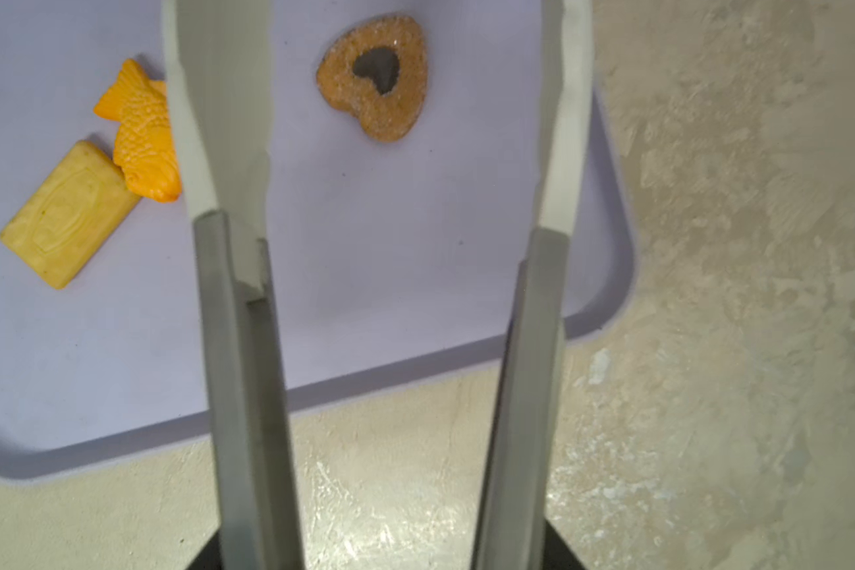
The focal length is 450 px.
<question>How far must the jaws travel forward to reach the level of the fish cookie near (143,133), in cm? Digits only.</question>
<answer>14.1</answer>
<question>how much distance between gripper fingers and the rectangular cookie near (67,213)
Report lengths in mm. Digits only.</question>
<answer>199</answer>
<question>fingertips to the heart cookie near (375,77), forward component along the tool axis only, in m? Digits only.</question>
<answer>0.157</answer>
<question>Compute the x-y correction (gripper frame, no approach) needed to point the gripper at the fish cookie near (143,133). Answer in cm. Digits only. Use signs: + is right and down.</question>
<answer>-11.0, -5.3</answer>
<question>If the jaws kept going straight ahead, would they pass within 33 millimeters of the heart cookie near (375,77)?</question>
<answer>no</answer>
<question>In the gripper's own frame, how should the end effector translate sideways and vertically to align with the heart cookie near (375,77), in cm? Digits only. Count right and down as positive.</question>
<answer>-0.7, -7.4</answer>
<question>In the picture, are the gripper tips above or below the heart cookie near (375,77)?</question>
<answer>below</answer>
